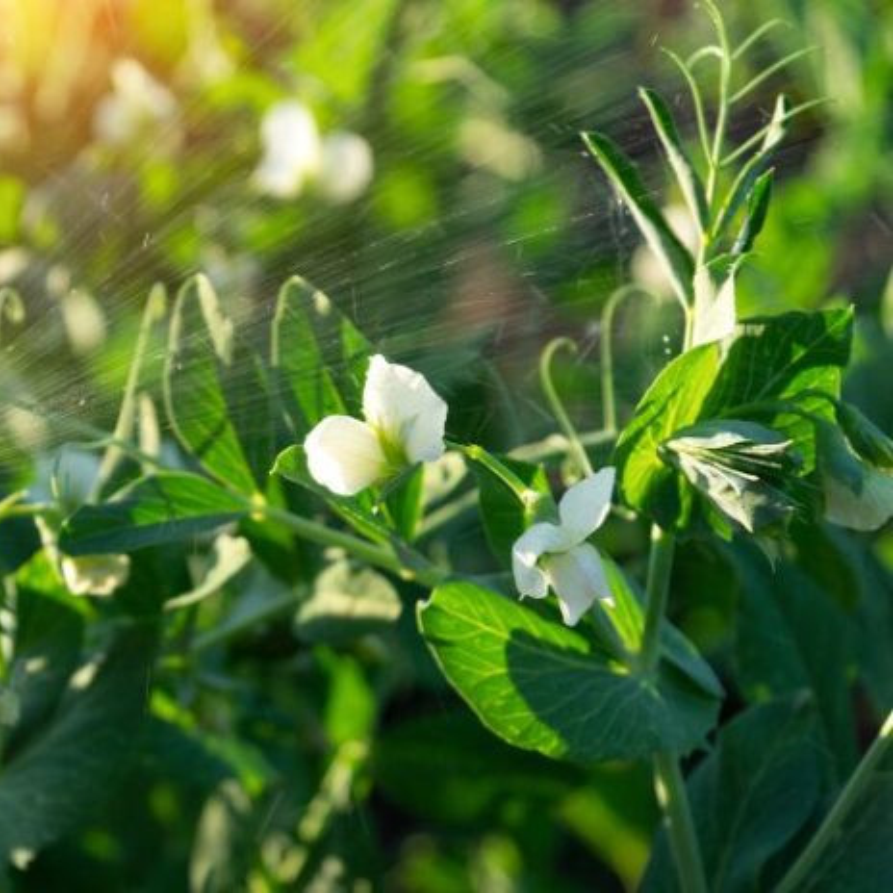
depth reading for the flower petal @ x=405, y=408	26.3 in
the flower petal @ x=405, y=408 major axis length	1.0 in
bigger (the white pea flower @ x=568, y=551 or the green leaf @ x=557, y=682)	The green leaf
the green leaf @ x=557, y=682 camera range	27.5 in
